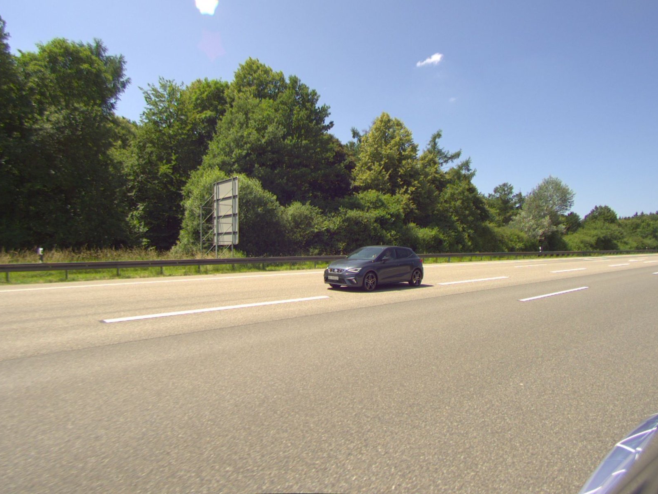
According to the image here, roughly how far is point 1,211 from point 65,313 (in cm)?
2627

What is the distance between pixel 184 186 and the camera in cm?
3505

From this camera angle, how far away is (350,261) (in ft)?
45.5

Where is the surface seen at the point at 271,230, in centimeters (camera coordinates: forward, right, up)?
(2975, -427, 119)

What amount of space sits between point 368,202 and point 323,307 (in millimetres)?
30685

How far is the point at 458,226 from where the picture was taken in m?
47.7

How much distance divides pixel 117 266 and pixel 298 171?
20.5 metres

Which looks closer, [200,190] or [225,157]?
[200,190]

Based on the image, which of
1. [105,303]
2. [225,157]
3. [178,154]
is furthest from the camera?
[178,154]

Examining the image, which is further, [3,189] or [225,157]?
[225,157]

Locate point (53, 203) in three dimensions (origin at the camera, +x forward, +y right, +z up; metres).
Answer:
(27.69, -19.55, 3.00)

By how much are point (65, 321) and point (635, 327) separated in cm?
1055

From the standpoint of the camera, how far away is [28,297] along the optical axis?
10706 millimetres

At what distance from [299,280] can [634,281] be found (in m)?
13.7

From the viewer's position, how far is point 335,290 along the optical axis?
1331 cm

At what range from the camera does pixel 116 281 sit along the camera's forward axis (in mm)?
15453

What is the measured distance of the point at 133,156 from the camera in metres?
43.1

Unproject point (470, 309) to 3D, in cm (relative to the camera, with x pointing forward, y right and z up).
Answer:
(953, 320, -137)

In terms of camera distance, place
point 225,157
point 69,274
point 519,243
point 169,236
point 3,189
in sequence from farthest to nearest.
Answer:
point 519,243, point 169,236, point 225,157, point 3,189, point 69,274

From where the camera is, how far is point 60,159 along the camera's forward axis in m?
27.5

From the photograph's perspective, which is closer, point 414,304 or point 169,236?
point 414,304

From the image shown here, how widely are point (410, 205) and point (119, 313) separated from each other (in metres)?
39.3

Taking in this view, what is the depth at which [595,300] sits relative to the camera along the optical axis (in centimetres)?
1136
